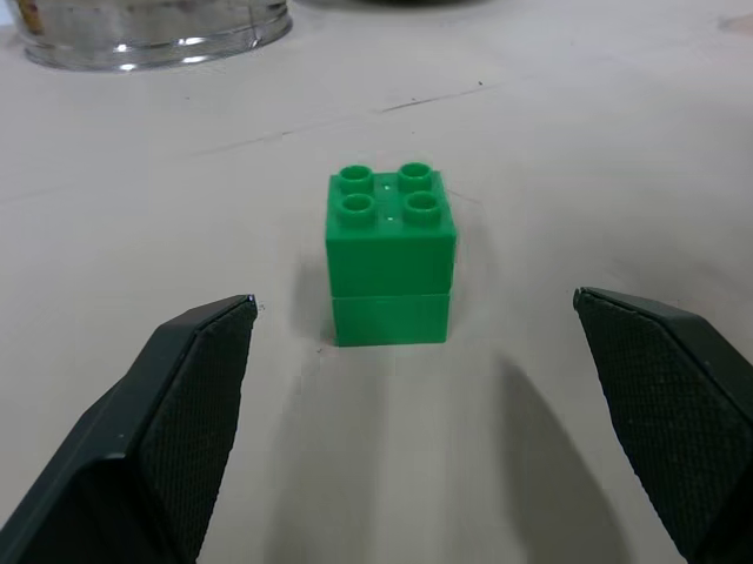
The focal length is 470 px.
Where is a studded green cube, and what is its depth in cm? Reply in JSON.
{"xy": [388, 254], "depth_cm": 11.0}
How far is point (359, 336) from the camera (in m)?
0.128
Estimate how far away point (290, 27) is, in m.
0.366
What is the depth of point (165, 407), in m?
0.061
